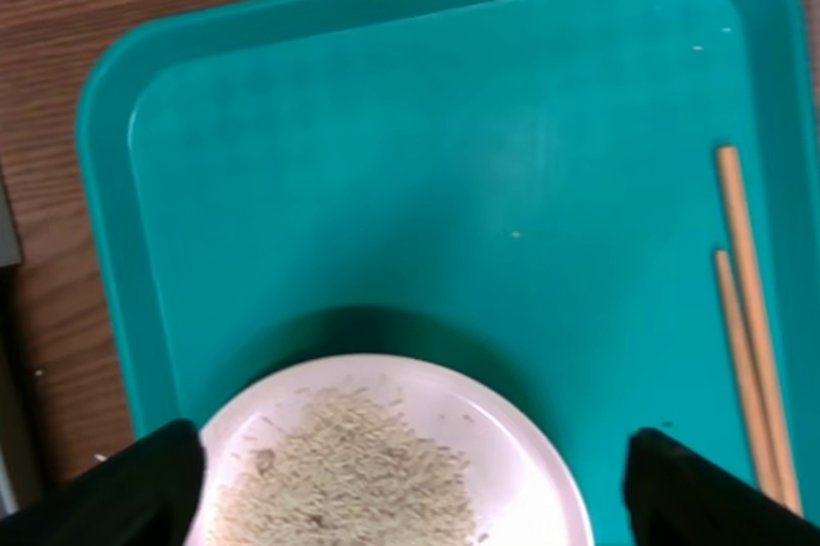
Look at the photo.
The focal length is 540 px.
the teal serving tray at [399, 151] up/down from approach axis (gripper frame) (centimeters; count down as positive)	-1.3
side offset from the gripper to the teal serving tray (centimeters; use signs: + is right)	-0.7
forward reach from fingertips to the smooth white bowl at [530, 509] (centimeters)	8.7
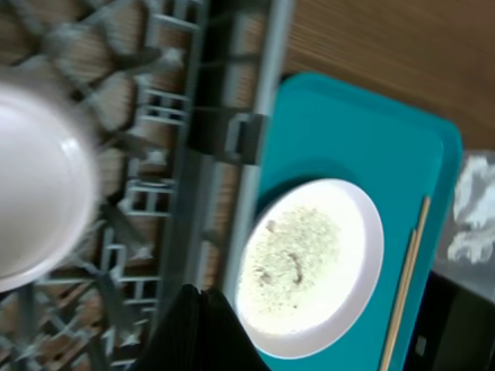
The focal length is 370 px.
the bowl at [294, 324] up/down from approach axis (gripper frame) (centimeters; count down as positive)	23.8
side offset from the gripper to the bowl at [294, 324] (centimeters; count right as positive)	9.8
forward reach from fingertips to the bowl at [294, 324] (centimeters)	20.4
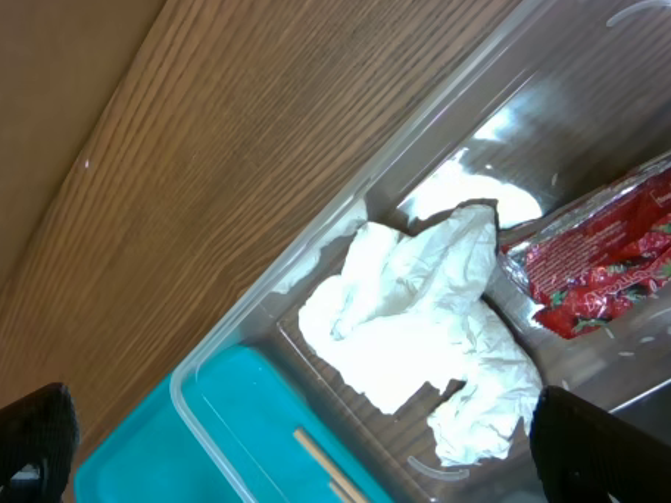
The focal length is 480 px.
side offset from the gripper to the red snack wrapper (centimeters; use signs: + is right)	14.0
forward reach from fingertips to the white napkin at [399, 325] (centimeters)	14.5
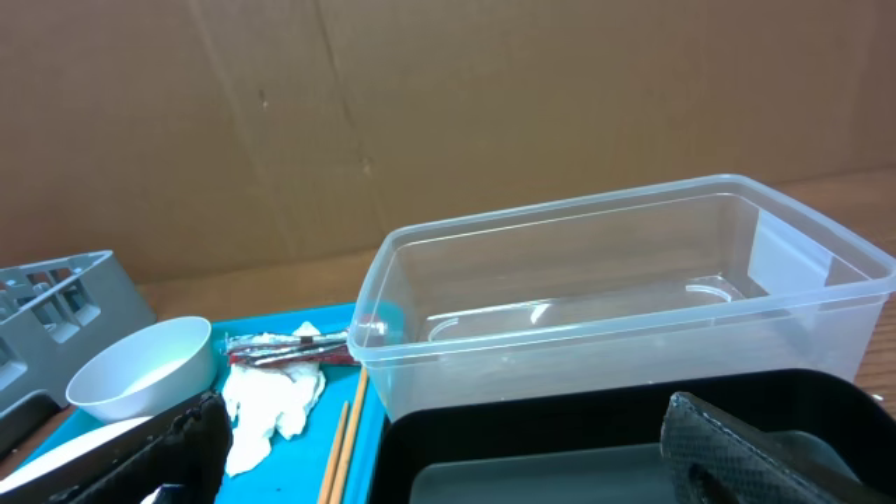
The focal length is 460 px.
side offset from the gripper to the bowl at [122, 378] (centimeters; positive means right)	-29.9
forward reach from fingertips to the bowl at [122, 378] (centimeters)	25.4
